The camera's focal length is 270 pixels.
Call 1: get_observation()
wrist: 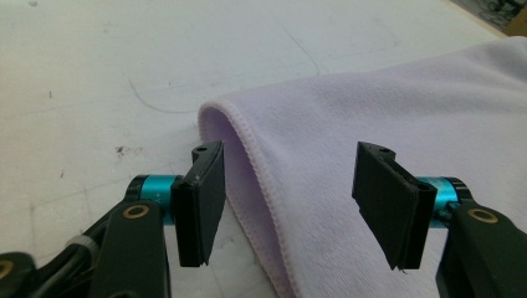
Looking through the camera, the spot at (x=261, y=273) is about 11.9 centimetres away.
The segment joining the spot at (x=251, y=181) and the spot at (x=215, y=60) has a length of 12.0 centimetres.
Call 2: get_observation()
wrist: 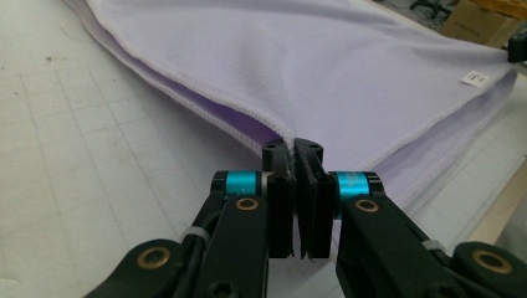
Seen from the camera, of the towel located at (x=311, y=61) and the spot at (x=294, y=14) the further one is the spot at (x=294, y=14).
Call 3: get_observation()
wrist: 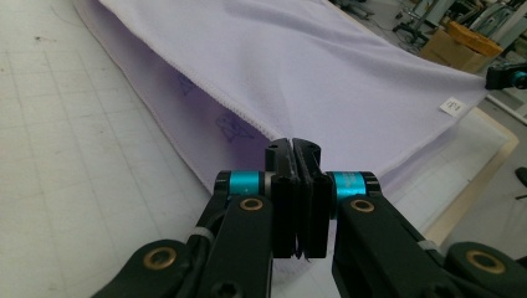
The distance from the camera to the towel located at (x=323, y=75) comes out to 27.6 centimetres.
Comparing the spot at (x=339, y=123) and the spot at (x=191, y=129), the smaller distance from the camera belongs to the spot at (x=191, y=129).
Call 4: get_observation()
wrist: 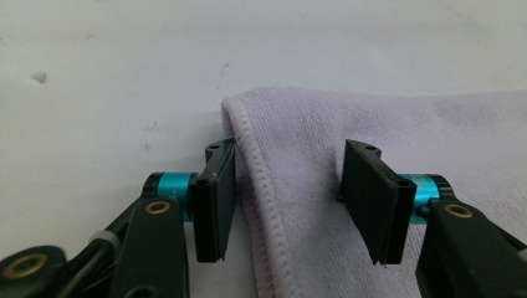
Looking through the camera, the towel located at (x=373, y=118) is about 13.6 centimetres away.
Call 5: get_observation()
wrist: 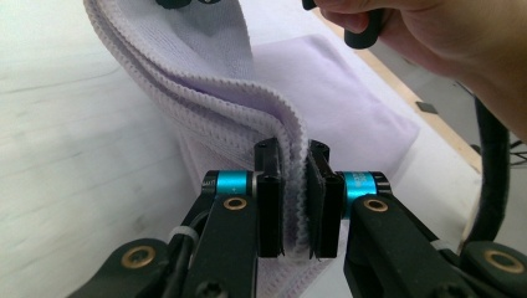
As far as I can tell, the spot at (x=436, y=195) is 28.5 centimetres from the camera.
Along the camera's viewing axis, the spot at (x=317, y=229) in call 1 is 11.1 centimetres out.
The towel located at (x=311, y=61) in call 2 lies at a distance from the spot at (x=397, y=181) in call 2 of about 13.9 centimetres.
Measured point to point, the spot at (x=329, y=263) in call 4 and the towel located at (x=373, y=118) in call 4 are 7.9 centimetres apart.
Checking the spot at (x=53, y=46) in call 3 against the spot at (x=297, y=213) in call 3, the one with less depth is the spot at (x=297, y=213) in call 3.
